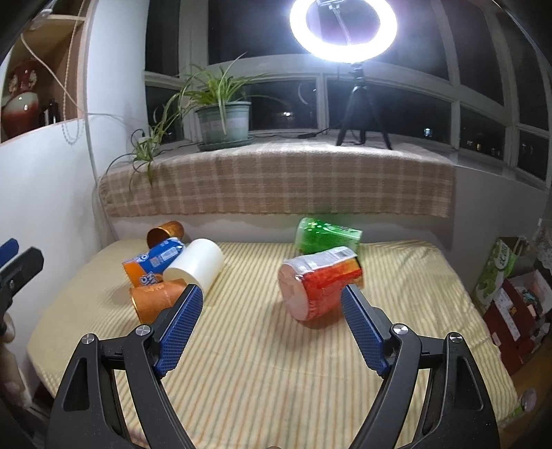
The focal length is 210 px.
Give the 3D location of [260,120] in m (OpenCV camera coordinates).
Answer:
(-0.068, -0.598, 1.058)

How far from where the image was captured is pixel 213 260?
0.322 metres

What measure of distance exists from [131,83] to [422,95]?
142.2 cm

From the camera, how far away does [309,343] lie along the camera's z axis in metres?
0.233

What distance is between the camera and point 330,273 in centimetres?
24.3

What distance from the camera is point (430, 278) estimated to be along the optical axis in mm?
288

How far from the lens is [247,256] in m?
0.411

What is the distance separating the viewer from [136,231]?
1.693ft

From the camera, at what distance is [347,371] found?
0.191m

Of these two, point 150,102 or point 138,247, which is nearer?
point 138,247

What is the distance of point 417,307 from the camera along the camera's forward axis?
9.68 inches

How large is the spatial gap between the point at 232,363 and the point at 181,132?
3.776 ft

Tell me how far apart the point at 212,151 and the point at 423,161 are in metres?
0.449

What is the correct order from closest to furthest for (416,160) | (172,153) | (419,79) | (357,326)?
(357,326) → (416,160) → (172,153) → (419,79)

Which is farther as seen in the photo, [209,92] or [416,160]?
[209,92]

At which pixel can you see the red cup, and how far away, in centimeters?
[318,284], 23.2 centimeters

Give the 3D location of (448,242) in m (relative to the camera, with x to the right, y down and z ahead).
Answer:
(0.459, 0.034, 0.414)

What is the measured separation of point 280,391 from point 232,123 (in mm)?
524
